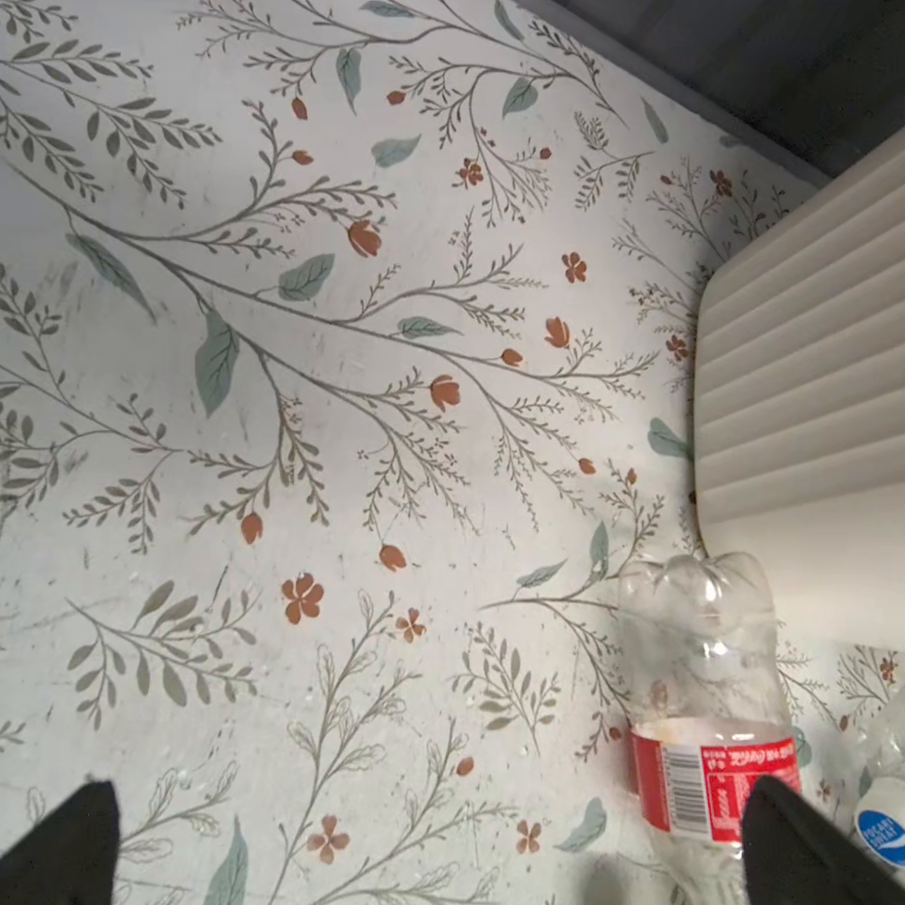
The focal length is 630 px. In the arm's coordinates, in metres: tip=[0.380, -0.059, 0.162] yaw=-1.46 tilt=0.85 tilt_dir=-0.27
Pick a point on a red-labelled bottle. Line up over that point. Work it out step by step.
Red-labelled bottle: pixel (712, 771)
Going straight down, the gripper lands at: (257, 736)
Error right in the picture ~ 0.158 m
Error up in the picture ~ -0.015 m
Picture right, in the arm's axes = (cos(yaw), sin(yaw)) = (cos(-1.46), sin(-1.46)) = (0.111, -0.994)
Picture up, in the arm's axes = (-sin(yaw), cos(yaw)) = (0.994, 0.111)
Move = error right * picture right + error up * picture up = 0.158 * (0.111, -0.994) + (-0.015) * (0.994, 0.111) = (0.003, -0.159) m
Goal = tip + move = (0.380, -0.059) + (0.003, -0.159) = (0.383, -0.218) m
Length of the move = sqrt(0.003**2 + (-0.159)**2) = 0.159 m
Lined up before moving (within 0.02 m)? 0.159 >= 0.02, so no
